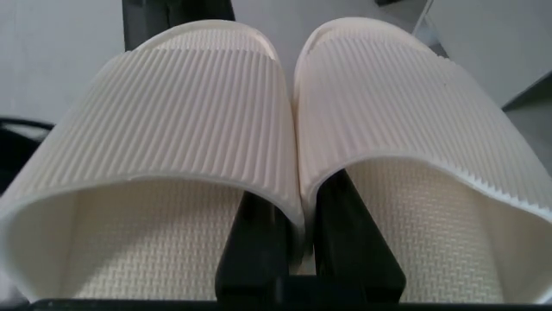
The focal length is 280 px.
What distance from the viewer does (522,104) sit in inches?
21.00

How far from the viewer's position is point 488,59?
50.7 cm

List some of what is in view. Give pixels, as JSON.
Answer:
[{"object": "cream slippers", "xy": [207, 112]}]

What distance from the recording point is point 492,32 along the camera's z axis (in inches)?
18.27
